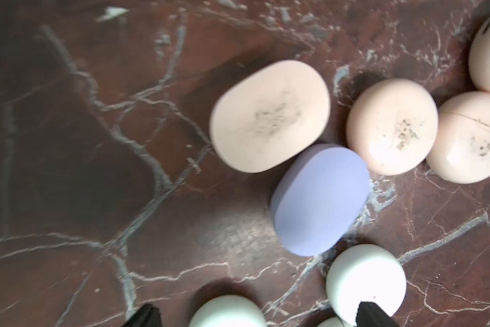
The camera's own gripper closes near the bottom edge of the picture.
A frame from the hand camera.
To center on the lilac case at 322,191, the arm must translate right.
To aim directly at the lilac case at 322,191, the end effector must shift, in its own camera frame, up.
